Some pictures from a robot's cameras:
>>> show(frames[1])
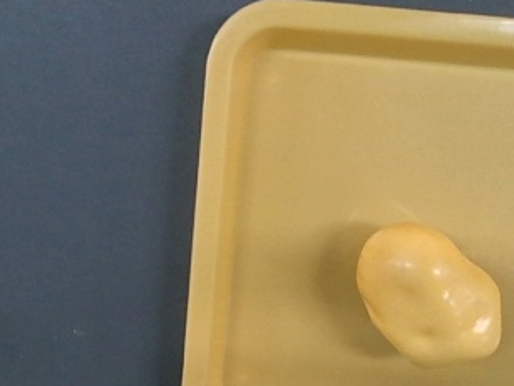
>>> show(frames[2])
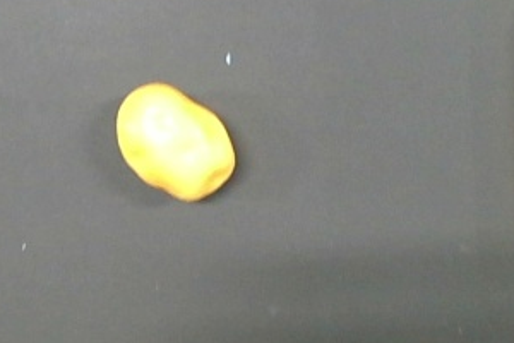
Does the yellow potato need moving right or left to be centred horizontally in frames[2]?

right

